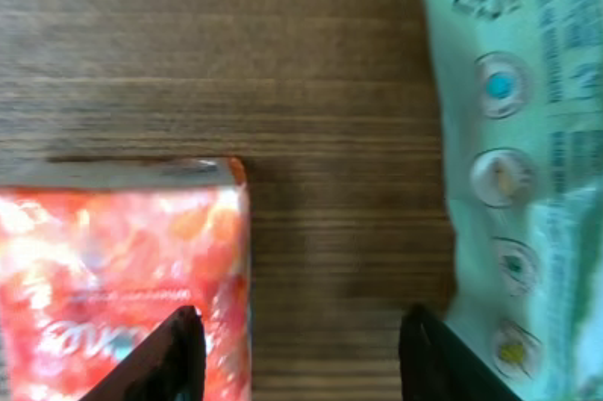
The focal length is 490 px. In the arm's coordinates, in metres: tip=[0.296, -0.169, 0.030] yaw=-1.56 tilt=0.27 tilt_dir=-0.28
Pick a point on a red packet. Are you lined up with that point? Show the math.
Red packet: pixel (114, 238)
Spot straight below the gripper: (291, 256)
Gap right in the picture ≈ -0.037 m
Gap up in the picture ≈ 0.016 m
Picture right, in the arm's axes = (cos(yaw), sin(yaw)) = (cos(-1.56), sin(-1.56)) = (0.011, -1.000)
Picture up, in the arm's axes = (-sin(yaw), cos(yaw)) = (1.000, 0.011)
Move = gap right * picture right + gap up * picture up = -0.037 * (0.011, -1.000) + 0.016 * (1.000, 0.011) = (0.016, 0.037) m
New position = tip + move = (0.296, -0.169) + (0.016, 0.037) = (0.312, -0.132) m
Length of the move = sqrt(0.016^2 + 0.037^2) = 0.040 m
Lined up (within 0.02 m)? 0.040 >= 0.02, so no
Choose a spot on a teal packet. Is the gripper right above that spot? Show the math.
Teal packet: pixel (571, 23)
Spot straight below the gripper: (291, 256)
Gap right in the picture ≈ 0.051 m
Gap up in the picture ≈ 0.059 m
Picture right, in the arm's axes = (cos(yaw), sin(yaw)) = (cos(-1.56), sin(-1.56)) = (0.011, -1.000)
Picture up, in the arm's axes = (-sin(yaw), cos(yaw)) = (1.000, 0.011)
Move = gap right * picture right + gap up * picture up = 0.051 * (0.011, -1.000) + 0.059 * (1.000, 0.011) = (0.060, -0.050) m
New position = tip + move = (0.296, -0.169) + (0.060, -0.050) = (0.356, -0.219) m
Length of the move = sqrt(0.060^2 + (-0.050)^2) = 0.078 m
Lined up (within 0.02 m)? 0.078 >= 0.02, so no
